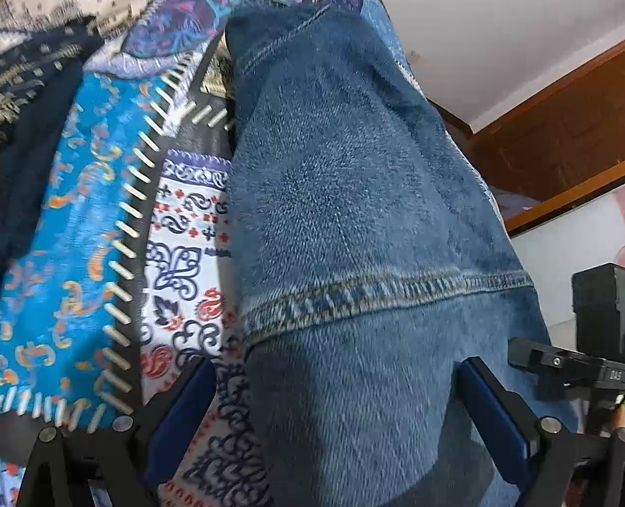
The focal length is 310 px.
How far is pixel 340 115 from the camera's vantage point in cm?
11.4

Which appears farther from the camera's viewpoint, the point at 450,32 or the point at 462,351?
the point at 450,32

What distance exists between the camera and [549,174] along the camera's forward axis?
139.6 cm

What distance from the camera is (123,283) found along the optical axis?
0.114 metres

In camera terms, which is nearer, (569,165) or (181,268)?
(181,268)

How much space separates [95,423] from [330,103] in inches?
6.31

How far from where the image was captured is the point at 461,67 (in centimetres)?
140.6

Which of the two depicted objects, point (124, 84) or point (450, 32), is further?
point (450, 32)

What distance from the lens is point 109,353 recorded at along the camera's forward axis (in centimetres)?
10.0

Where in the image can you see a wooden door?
(610, 114)

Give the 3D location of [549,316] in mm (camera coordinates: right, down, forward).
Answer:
(949, 238, 938)

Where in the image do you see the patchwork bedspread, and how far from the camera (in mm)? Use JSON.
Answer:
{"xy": [86, 233], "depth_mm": 113}

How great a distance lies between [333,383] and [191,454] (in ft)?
0.244

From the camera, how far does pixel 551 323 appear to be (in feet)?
3.040

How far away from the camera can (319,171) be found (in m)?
0.105

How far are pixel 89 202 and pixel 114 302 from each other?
51 millimetres

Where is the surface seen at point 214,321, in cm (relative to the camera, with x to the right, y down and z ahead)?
(-4.4, 3.0, 12.9)

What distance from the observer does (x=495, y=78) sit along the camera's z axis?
144.6 cm
